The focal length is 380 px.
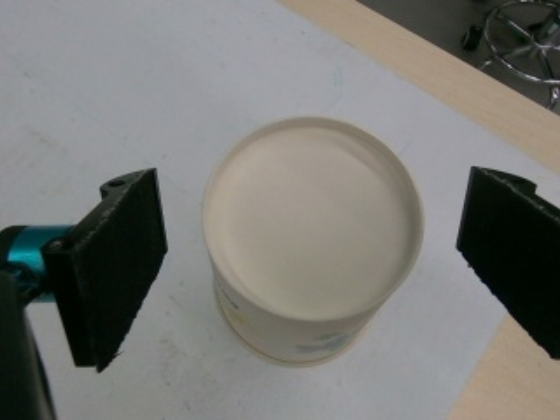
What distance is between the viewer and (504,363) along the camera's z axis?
0.26m

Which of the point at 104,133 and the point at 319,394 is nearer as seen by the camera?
the point at 319,394

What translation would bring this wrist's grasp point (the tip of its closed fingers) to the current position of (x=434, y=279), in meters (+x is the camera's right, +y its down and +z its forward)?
(0.102, 0.043, 0.159)

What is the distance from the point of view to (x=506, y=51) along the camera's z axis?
1.11 m

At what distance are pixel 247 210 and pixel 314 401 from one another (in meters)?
0.19

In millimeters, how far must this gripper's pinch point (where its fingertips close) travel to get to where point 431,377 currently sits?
191

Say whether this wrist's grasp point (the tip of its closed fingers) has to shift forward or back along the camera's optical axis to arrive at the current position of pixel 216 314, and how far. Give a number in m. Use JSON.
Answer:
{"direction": "forward", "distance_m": 0.147}

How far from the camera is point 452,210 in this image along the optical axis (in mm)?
291

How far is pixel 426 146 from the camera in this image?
312 millimetres

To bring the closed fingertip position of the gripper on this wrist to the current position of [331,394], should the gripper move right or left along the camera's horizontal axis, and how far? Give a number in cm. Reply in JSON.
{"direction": "right", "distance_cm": 2.4}

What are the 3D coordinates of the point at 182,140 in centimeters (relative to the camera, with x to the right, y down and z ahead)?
(-7.9, -5.6, 31.1)

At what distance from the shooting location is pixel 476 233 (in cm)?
10.0

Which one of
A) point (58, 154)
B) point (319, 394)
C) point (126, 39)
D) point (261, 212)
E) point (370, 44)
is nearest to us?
point (261, 212)

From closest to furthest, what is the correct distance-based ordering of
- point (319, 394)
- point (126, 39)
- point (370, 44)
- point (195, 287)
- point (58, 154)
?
point (319, 394)
point (195, 287)
point (58, 154)
point (126, 39)
point (370, 44)

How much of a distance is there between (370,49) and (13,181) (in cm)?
33.5

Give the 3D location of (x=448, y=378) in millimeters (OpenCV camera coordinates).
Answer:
(110, 110, 246)

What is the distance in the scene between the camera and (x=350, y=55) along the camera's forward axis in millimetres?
347

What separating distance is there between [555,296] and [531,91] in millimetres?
1339

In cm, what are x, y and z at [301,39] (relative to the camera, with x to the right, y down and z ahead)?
(2.1, -15.9, 35.4)

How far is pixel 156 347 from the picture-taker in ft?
0.82

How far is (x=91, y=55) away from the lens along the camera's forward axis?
0.34m

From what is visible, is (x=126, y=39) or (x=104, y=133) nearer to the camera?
(x=104, y=133)

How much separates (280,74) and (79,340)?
0.30m

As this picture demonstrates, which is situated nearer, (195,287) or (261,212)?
(261,212)

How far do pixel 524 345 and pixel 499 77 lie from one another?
116.5 centimetres

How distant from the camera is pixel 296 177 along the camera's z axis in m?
0.10

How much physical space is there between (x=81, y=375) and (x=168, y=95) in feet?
0.73
